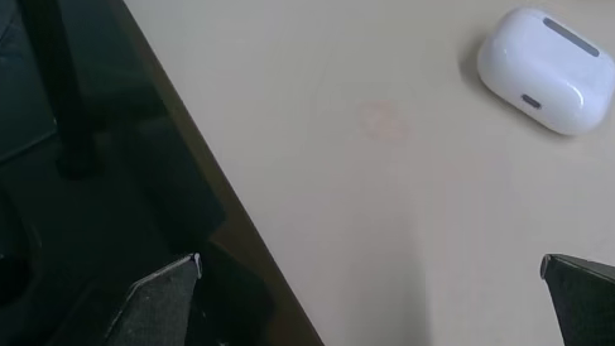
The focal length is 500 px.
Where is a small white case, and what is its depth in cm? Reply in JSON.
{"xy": [537, 63], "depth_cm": 19.8}
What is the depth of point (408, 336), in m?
0.15
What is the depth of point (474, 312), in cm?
15.6
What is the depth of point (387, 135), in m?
0.19
